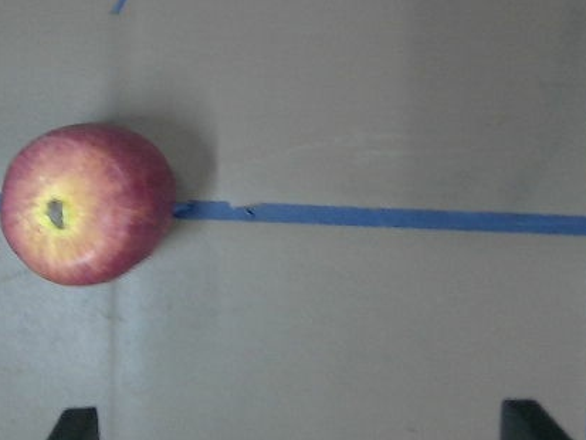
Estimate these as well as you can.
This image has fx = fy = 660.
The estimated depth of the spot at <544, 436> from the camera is 132mm.
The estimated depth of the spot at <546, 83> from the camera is 327mm.
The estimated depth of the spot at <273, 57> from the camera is 327mm.
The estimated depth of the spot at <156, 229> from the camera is 297mm.
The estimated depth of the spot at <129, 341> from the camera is 348mm.
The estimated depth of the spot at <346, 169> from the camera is 334mm.
